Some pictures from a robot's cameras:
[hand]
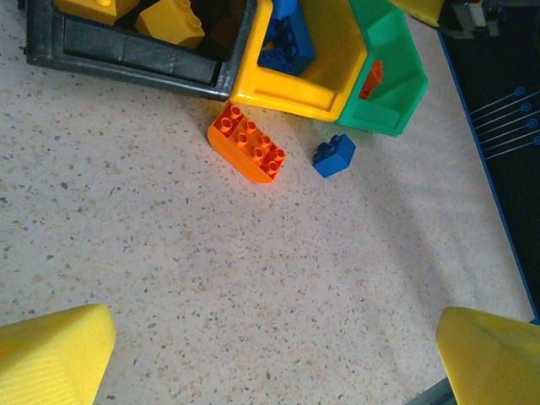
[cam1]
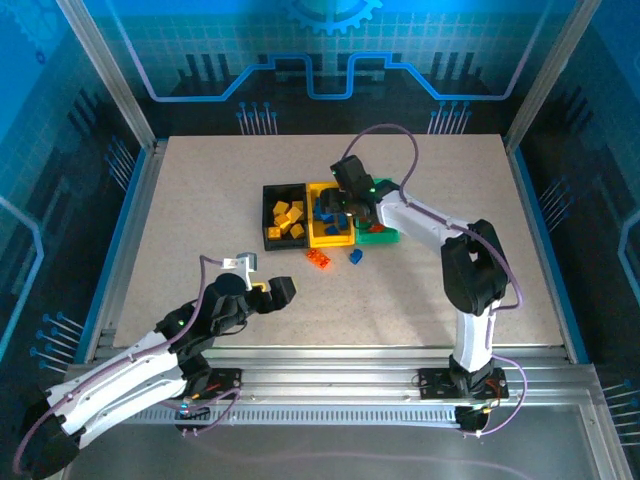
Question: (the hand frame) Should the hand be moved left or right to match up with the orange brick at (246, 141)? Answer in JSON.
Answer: {"estimate": "left"}

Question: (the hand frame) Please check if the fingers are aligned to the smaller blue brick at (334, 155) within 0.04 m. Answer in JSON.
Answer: {"estimate": false}

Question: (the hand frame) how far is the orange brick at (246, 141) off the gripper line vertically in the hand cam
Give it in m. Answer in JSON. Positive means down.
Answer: {"down_m": -0.002}

